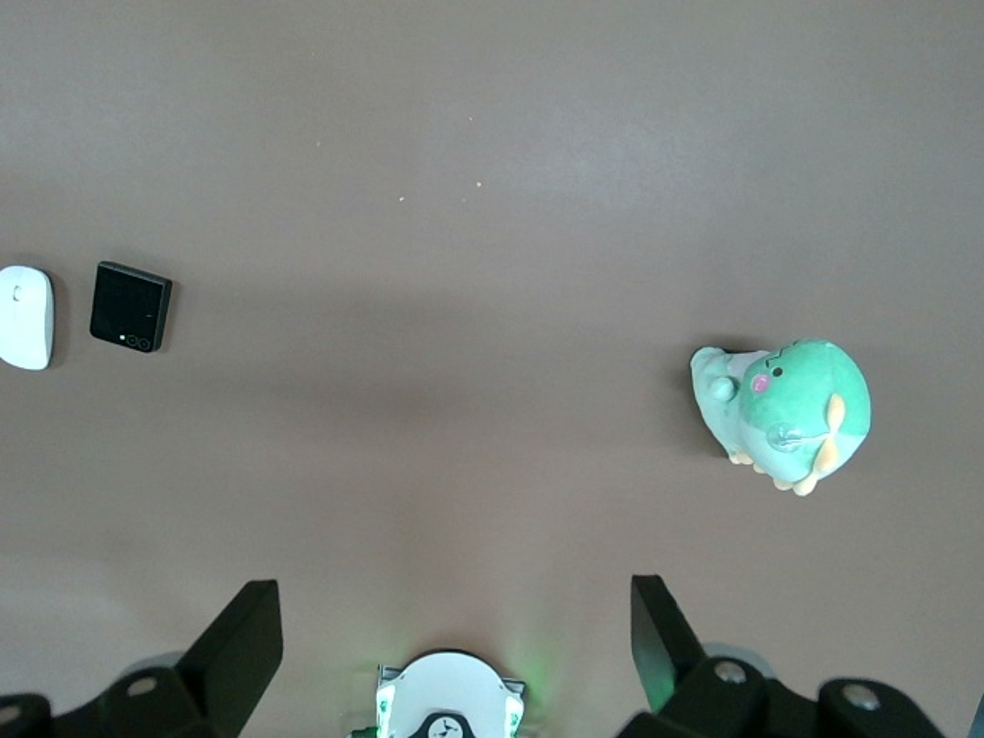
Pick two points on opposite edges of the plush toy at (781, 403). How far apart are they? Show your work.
Real size: about 11.9 cm
Edge pixels: (777, 351), (788, 487)
Apparent size = sqrt((788 - 777)^2 + (487 - 351)^2) = 136 px
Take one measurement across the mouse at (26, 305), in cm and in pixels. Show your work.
Real size: about 11.3 cm
Edge pixels: (26, 266), (26, 368)
Apparent size = 368 - 266 = 102 px
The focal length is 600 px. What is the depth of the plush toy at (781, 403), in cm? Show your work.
Distance from the camera = focal length * real size / apparent size = 600 * 11.9 / 136 = 52.5 cm
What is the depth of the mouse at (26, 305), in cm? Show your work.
Distance from the camera = focal length * real size / apparent size = 600 * 11.3 / 102 = 66.5 cm
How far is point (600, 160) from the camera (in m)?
0.60
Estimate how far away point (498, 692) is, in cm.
73.2
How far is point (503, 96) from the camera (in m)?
0.58
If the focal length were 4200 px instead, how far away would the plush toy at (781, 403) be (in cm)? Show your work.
Distance from the camera = focal length * real size / apparent size = 4200 * 11.9 / 136 = 367.5 cm
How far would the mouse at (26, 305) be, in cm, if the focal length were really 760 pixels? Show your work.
Distance from the camera = focal length * real size / apparent size = 760 * 11.3 / 102 = 84.2 cm
